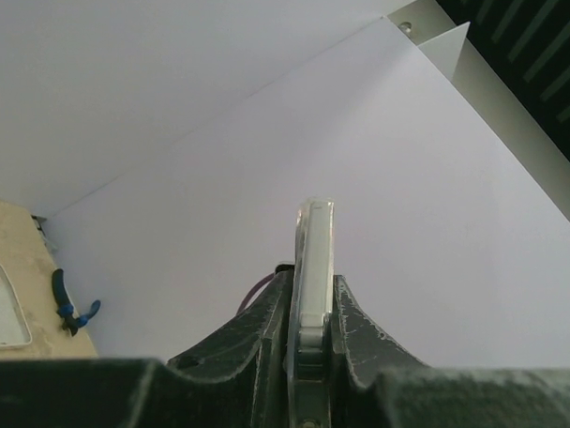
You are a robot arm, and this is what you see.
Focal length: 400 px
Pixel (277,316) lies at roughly 0.102 m from the camera.
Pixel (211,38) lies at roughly 0.753 m from the camera.
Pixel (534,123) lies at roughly 2.606 m from the camera.
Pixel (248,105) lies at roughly 0.958 m from the camera.
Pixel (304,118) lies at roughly 0.928 m from the camera.
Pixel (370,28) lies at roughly 0.964 m from the camera.
